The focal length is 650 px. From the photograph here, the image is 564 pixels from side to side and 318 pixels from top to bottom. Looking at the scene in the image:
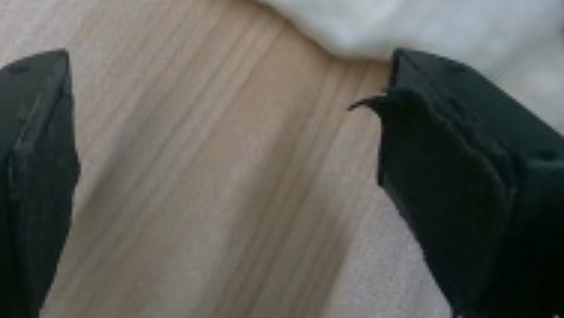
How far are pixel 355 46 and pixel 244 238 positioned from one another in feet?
0.138

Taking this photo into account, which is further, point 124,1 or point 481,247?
point 124,1

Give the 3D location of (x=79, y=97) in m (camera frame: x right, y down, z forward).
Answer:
(-0.038, -0.011, 0.118)

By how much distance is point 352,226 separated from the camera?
122 millimetres

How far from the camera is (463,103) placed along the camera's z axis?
0.086 meters

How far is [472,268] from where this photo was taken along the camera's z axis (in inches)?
3.25

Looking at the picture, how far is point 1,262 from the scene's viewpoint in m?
0.071

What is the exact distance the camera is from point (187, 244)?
0.115 metres

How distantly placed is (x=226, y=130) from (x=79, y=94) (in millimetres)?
28

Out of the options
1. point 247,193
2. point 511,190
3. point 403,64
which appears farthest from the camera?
point 247,193

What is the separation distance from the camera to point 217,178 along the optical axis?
0.119 m

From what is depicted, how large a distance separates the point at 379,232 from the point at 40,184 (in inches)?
2.61

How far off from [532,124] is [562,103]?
0.047m

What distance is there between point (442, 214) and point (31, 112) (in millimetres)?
54

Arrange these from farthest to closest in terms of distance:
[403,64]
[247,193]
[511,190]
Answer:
[247,193] > [403,64] > [511,190]

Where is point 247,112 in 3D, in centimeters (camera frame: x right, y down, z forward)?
(-0.7, -0.9, 12.4)

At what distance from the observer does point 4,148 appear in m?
0.071

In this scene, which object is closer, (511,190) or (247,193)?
(511,190)

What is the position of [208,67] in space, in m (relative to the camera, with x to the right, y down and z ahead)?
(-0.014, -0.018, 0.125)

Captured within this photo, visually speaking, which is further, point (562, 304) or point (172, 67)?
point (172, 67)

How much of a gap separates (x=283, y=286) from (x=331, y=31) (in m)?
0.049

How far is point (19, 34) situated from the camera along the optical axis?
0.388 feet

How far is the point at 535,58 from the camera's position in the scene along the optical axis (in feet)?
0.411
